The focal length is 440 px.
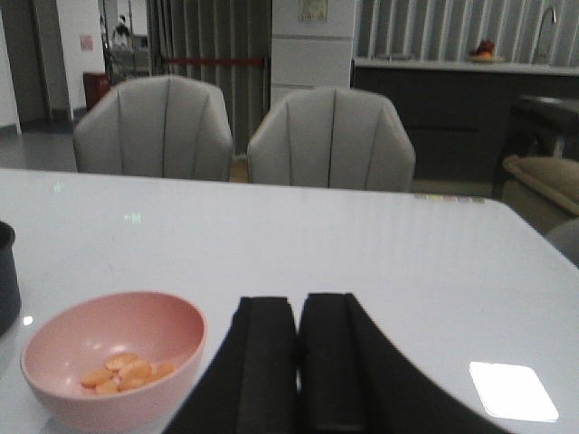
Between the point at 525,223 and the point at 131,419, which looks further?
the point at 525,223

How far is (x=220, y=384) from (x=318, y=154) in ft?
4.221

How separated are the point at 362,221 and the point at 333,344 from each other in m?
0.672

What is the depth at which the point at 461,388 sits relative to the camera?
1.288 ft

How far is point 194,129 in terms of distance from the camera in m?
1.380

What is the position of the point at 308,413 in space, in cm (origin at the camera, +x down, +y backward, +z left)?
(3.7, -8.0, -0.4)

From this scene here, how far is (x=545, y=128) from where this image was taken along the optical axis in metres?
1.772

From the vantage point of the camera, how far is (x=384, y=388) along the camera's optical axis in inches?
2.97

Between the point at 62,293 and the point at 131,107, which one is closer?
the point at 62,293

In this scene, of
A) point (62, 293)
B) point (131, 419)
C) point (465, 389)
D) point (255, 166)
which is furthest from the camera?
point (255, 166)

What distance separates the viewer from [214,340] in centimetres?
44.3

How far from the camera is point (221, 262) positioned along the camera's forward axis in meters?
0.596

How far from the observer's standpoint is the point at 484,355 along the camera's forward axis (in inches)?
17.17

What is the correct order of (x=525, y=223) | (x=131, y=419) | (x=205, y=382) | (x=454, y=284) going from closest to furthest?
(x=205, y=382) < (x=131, y=419) < (x=454, y=284) < (x=525, y=223)

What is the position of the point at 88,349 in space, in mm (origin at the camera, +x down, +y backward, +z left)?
(121, -379, 168)

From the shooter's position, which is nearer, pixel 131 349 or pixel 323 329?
pixel 323 329

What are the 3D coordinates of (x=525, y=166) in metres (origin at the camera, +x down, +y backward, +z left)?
(-0.136, -1.532, -0.812)

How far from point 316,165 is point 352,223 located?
2.044 feet

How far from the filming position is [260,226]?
2.360ft

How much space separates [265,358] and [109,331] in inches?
13.91

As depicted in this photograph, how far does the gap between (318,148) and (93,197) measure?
710 millimetres

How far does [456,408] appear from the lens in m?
0.071

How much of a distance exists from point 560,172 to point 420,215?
0.861 m
